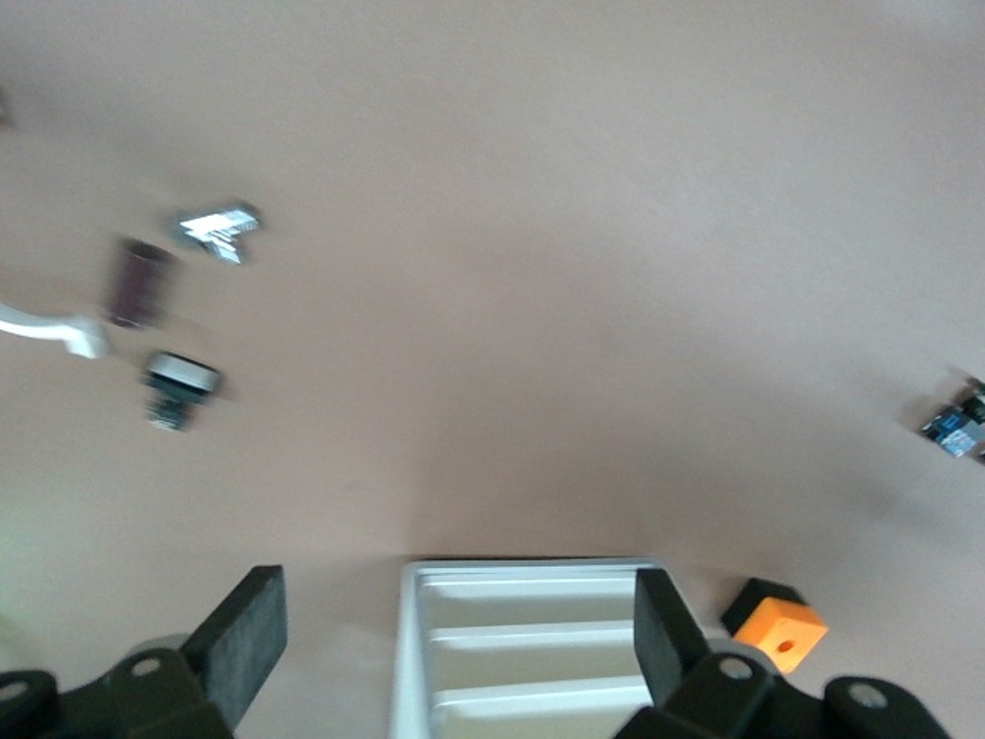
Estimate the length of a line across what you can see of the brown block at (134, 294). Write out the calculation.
Real span: about 6.5 cm
Opposite edges: (125, 326), (150, 245)
Apparent span = sqrt((150 - 125)^2 + (326 - 245)^2) = 85 px
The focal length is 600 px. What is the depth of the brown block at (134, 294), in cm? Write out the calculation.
Distance from the camera = focal length * real span / apparent span = 600 * 6.5 / 85 = 45.9 cm
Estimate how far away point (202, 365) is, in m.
0.498
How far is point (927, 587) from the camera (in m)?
0.778
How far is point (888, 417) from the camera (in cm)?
63.6
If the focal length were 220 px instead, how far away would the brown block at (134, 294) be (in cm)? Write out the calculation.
Distance from the camera = focal length * real span / apparent span = 220 * 6.5 / 85 = 16.8 cm
